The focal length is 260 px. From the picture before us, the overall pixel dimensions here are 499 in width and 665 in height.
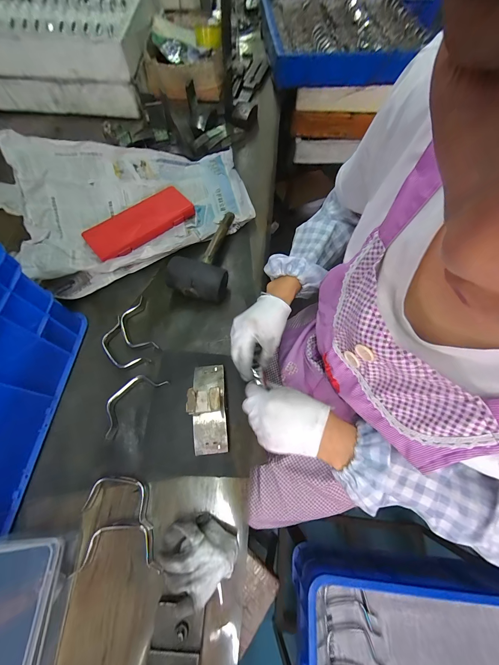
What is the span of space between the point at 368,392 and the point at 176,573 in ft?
1.085

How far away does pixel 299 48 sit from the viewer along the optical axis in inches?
36.28

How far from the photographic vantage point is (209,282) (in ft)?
1.637

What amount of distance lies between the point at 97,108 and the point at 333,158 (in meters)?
0.900

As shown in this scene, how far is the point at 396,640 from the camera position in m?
0.492

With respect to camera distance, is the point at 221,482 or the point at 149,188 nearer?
the point at 221,482

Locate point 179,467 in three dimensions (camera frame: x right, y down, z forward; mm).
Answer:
(-115, 220, 420)

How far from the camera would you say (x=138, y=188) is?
655mm

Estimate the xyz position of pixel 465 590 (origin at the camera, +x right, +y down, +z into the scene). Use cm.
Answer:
(38.3, 45.7, 45.4)

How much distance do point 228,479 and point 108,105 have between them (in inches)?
43.80

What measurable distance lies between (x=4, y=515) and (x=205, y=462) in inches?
11.57

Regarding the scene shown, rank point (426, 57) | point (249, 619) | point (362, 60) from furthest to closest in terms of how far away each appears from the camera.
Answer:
point (362, 60) > point (249, 619) > point (426, 57)

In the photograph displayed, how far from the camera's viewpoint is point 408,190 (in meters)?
0.215

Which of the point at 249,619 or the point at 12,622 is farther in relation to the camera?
the point at 249,619

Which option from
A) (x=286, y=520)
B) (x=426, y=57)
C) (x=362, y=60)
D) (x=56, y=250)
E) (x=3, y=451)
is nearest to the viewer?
(x=426, y=57)

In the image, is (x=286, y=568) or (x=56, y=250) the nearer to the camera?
(x=56, y=250)

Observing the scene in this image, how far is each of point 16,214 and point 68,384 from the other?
0.497 metres

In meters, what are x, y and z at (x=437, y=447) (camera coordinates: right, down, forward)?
(0.157, 0.097, 0.215)

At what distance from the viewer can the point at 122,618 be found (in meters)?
0.352

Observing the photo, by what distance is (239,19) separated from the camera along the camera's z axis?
1.255m

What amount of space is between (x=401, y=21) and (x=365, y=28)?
20.4 centimetres

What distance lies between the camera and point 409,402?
23.8 cm

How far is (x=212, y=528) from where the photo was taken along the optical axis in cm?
36.7
